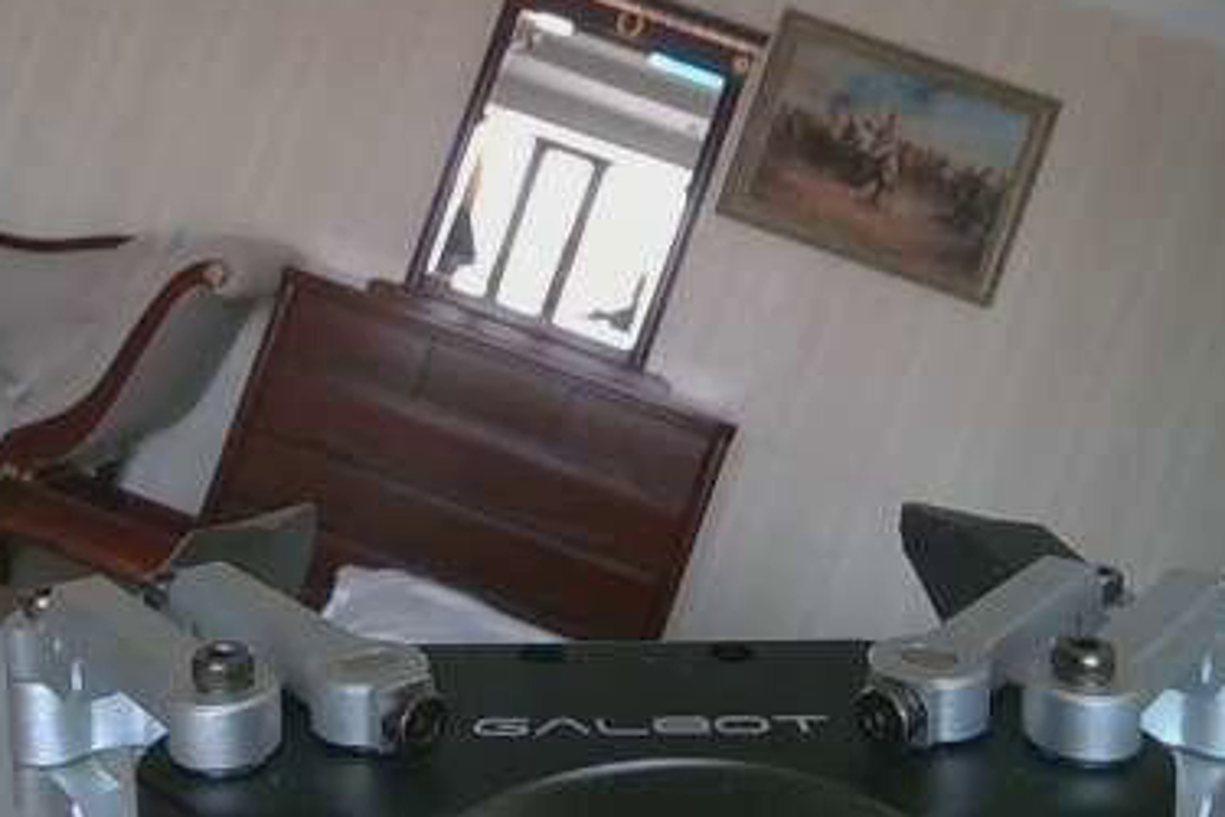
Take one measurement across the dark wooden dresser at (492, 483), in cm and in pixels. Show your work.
Real span ≈ 112.7 cm
Edge pixels: (241, 392), (686, 554)
Span in the image = √((686 − 241)² + (554 − 392)²) = 474 px
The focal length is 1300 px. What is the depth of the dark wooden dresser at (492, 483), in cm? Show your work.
Distance from the camera = focal length × real span / span in the image = 1300 × 112.7 / 474 = 309.1 cm
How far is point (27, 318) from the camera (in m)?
3.304
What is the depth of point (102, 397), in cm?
281.8
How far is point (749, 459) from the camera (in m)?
3.504
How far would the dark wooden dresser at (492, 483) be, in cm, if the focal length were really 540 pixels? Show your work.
Distance from the camera = focal length × real span / span in the image = 540 × 112.7 / 474 = 128.4 cm
